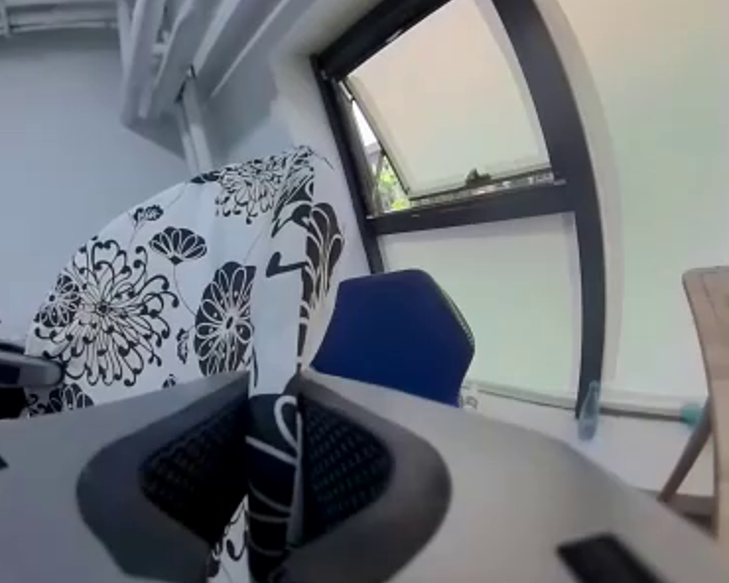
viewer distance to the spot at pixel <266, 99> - 966 millimetres.
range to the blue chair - 784 millimetres.
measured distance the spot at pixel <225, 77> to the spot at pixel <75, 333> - 1421 millimetres.
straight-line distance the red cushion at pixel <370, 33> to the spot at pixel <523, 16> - No red cushion in this image.
